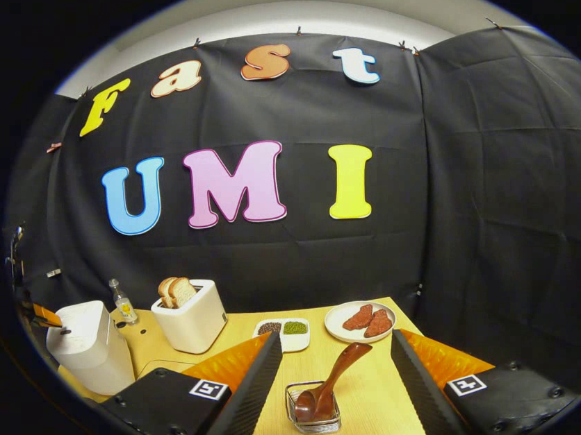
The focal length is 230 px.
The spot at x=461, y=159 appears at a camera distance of 64 centimetres.
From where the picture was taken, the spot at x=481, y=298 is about 53 centimetres away.
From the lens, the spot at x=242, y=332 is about 56 centimetres away.
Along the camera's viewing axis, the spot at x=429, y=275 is 79 centimetres out.
